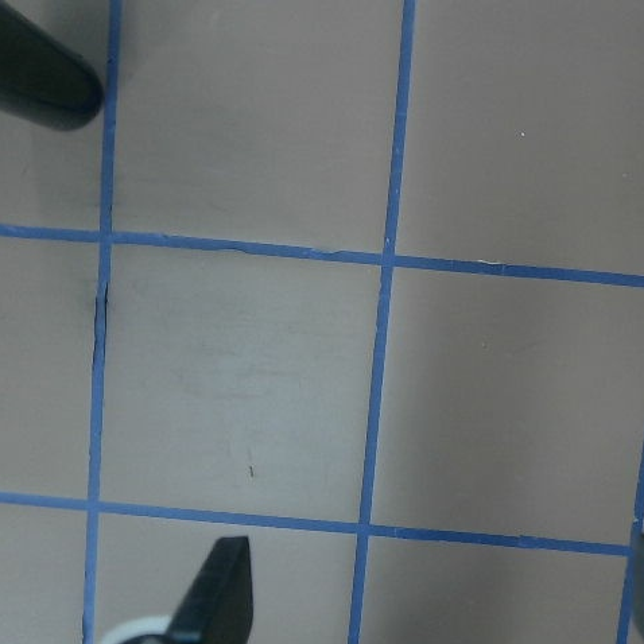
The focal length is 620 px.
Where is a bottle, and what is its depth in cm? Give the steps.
Pixel: (23, 74)
Opposite edges: (6, 112), (37, 27)
Size in pixels = sqrt((37 - 6)^2 + (112 - 27)^2) = 90 px
Actual size: about 6.1 cm
Distance = focal length * actual size / size in pixels = 620 * 6.1 / 90 = 42.0 cm
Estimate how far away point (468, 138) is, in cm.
51.8
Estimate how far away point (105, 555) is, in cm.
55.5
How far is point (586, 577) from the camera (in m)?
0.55
